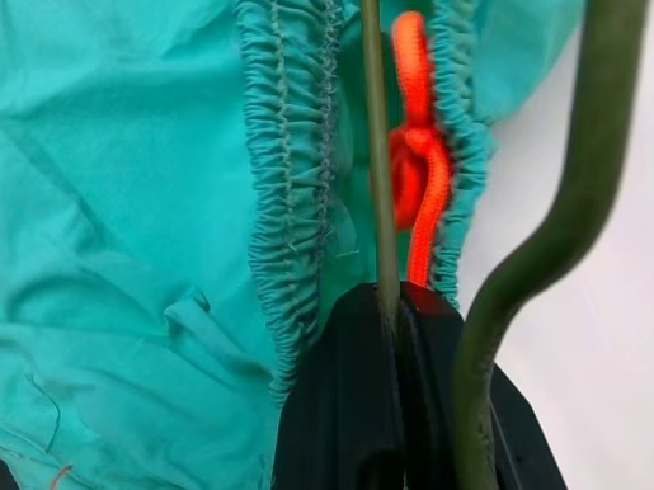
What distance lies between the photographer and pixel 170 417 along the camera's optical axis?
116 mm

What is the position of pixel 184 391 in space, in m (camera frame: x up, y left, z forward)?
(-0.034, 0.033, 0.116)

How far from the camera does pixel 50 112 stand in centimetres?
12.9

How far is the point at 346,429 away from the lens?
60 mm

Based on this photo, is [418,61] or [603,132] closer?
[603,132]

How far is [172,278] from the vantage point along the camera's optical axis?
0.123 metres

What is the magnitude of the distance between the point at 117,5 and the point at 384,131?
0.288 ft

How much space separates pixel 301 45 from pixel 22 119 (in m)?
0.082

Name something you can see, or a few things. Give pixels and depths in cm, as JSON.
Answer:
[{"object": "orange drawstring", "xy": [414, 177], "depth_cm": 9.4}]

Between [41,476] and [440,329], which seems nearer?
[440,329]

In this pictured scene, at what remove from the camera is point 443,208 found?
9.2cm

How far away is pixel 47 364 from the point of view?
0.127 m

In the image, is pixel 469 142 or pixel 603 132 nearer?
pixel 603 132

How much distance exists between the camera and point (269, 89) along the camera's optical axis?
8.9 cm

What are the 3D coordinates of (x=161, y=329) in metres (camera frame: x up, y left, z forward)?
(-0.020, 0.040, 0.122)

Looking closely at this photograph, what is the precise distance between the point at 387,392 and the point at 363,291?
0.023 m

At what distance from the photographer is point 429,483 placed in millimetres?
63
